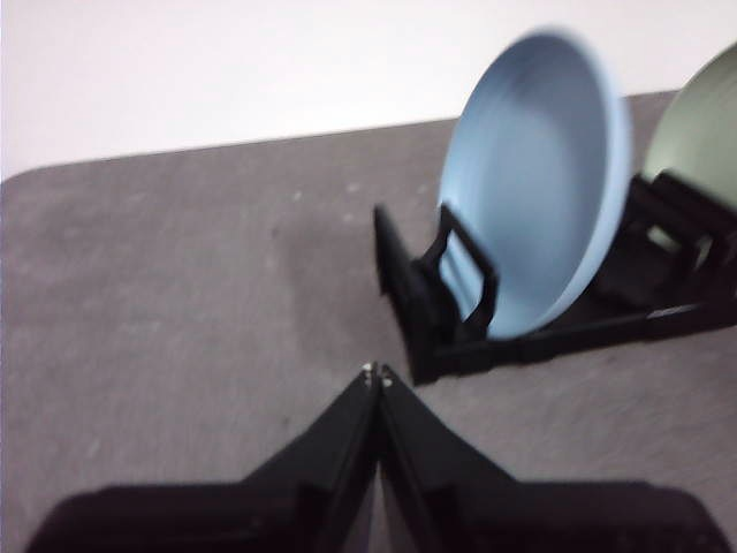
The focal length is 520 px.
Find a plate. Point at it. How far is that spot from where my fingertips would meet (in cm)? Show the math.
Where the fingertips would meet: pixel (376, 382), depth ≈ 13.3 cm
Plate: pixel (536, 172), depth ≈ 35.2 cm
Forward = object depth − fingertip depth = 35.2 − 13.3 = 21.9 cm
Right of the fingertips ≈ 10.7 cm
Down from the fingertips ≈ -9.7 cm
Total distance = √(forward² + right² + down²) = √(21.9² + 10.7² + (-9.7)²) = 26.2 cm
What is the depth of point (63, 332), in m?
0.412
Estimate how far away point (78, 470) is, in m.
0.304
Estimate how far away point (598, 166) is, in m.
0.275
